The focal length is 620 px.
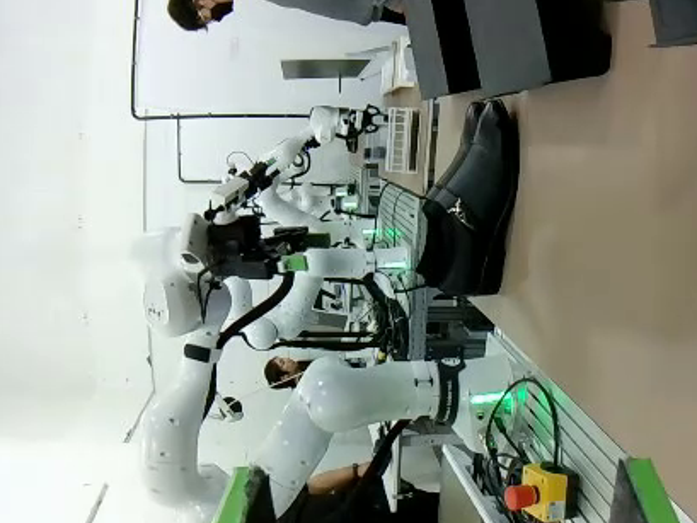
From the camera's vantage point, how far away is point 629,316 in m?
0.495

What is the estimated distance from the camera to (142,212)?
457.7cm

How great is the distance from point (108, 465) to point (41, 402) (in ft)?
3.833

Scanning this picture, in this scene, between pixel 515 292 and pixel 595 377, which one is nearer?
pixel 595 377

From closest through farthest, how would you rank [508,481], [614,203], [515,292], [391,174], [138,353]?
[614,203], [515,292], [508,481], [391,174], [138,353]

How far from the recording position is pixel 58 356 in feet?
14.892

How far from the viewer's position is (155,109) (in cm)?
396.2

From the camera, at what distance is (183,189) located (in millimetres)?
4590

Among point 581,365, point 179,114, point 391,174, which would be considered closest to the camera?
point 581,365

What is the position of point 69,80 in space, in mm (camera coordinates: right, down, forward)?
(-2185, -1412, 4340)

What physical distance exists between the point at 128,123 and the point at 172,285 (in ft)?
12.962

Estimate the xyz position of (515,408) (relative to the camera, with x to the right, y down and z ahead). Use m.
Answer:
(0.301, 0.266, 1.070)

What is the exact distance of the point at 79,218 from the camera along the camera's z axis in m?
4.480

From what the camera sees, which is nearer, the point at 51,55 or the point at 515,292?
the point at 515,292

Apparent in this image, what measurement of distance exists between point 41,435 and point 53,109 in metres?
2.428

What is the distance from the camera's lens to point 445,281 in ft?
2.726

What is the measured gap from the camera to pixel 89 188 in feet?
14.675

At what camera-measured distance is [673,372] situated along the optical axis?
42.2cm

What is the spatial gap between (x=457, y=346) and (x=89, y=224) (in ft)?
10.739

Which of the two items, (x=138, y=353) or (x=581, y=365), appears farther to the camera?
(x=138, y=353)

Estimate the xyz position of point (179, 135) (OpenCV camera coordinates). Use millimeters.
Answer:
(-1290, -961, 4528)

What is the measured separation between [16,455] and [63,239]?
166.5cm

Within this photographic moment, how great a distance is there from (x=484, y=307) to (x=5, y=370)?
4.729 meters
